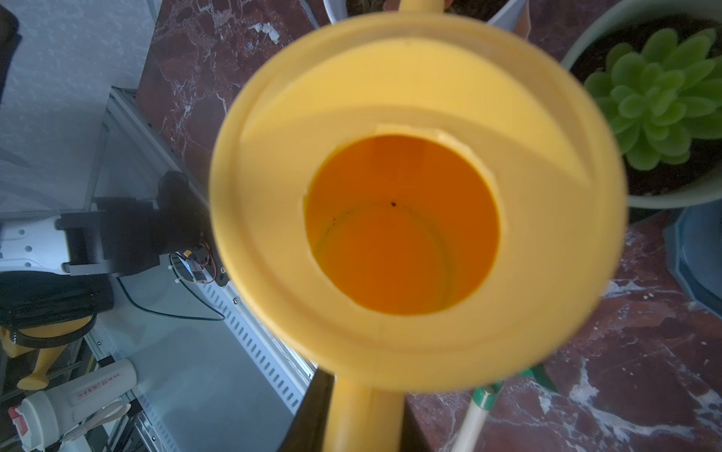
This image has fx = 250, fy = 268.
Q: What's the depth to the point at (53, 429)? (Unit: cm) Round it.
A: about 44 cm
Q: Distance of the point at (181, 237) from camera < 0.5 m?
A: yes
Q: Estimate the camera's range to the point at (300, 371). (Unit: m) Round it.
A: about 0.37 m
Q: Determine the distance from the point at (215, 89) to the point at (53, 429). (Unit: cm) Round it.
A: about 61 cm
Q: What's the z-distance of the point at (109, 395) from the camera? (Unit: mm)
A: about 518 mm
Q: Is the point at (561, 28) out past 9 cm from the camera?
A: yes
